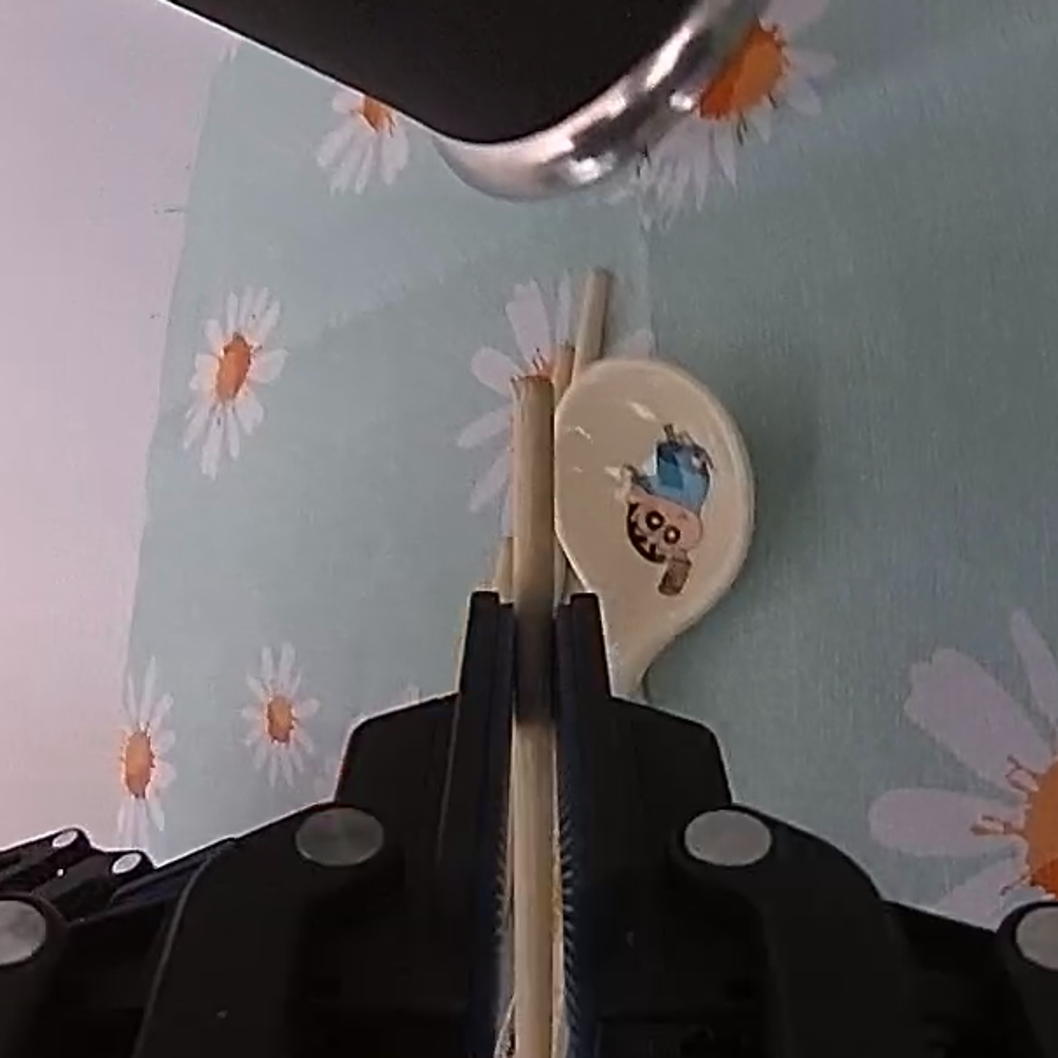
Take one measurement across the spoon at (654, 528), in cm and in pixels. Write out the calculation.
Actual span ≈ 5.0 cm
Edge pixels: (654, 361), (654, 658)
Span in the image = 658 - 361 = 297 px
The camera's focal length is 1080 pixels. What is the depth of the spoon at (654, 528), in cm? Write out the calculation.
Distance = focal length · actual span / span in the image = 1080 · 5.0 / 297 = 18.2 cm
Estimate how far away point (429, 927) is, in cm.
7.4
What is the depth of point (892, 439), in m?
0.16
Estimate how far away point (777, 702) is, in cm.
16.2
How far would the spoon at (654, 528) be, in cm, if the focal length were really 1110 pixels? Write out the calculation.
Distance = focal length · actual span / span in the image = 1110 · 5.0 / 297 = 18.7 cm
